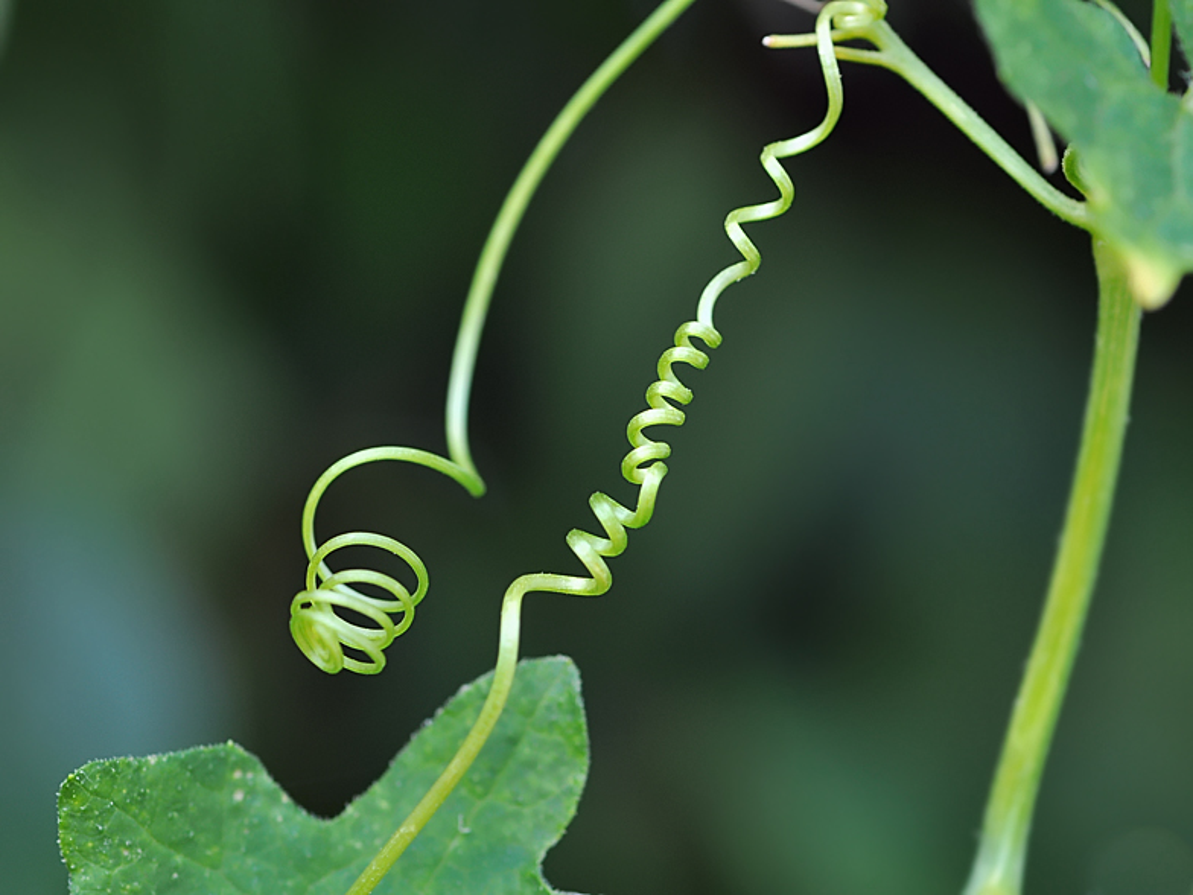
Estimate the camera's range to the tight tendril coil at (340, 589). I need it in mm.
134

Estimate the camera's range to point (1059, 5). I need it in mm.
107

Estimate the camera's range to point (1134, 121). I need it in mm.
103

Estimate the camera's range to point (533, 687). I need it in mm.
133

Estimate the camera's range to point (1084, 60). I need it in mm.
105

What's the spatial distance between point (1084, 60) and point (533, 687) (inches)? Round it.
2

